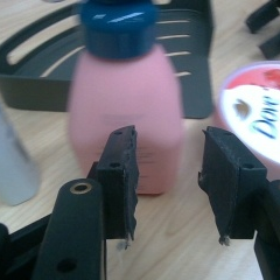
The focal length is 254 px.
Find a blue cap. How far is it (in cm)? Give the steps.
Pixel: (116, 27)
Endpoints: (82, 29), (154, 29)
Span in the image = 154 - 82 = 72 px
True span ≈ 3.3 cm
Distance = focal length * true span / span in the image = 254 * 3.3 / 72 = 11.6 cm
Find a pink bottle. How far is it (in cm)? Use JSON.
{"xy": [125, 110], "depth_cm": 13.0}
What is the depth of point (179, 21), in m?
0.36
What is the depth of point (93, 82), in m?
0.13
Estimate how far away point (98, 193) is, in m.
0.07
